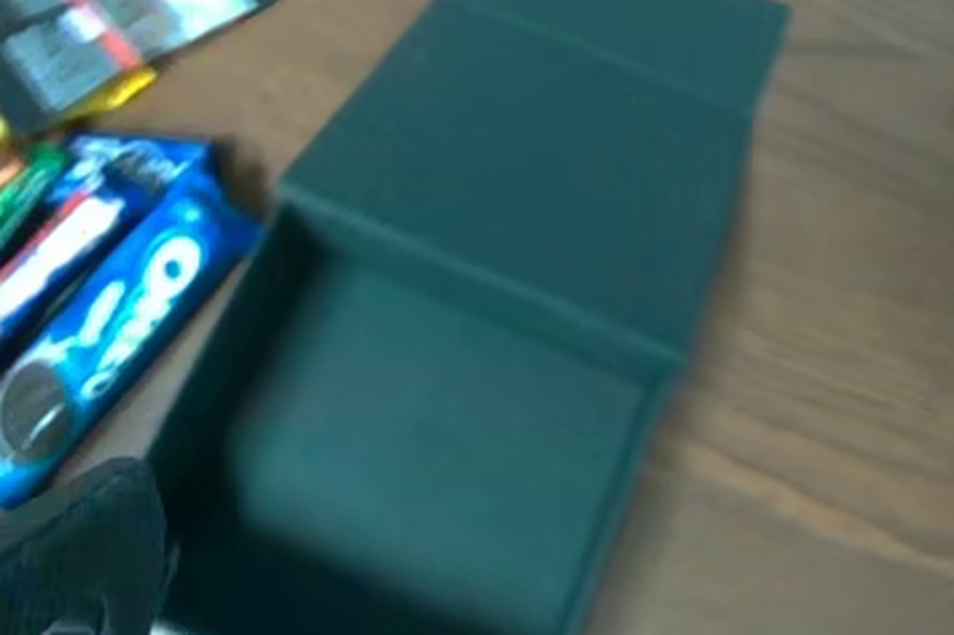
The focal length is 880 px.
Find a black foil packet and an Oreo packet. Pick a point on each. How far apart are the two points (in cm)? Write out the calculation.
Black foil packet: pixel (71, 6), depth ≈ 48.3 cm
Oreo packet: pixel (100, 343), depth ≈ 41.1 cm
Gap across the image ≈ 18.4 cm
Depth gap = 48.3 − 41.1 = 7.2 cm
Distance = √(gap across the image² + depth gap²) = √(18.4² + 7.2²) = 19.8 cm
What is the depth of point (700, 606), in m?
0.427
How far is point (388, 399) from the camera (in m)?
0.450
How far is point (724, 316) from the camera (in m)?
0.473
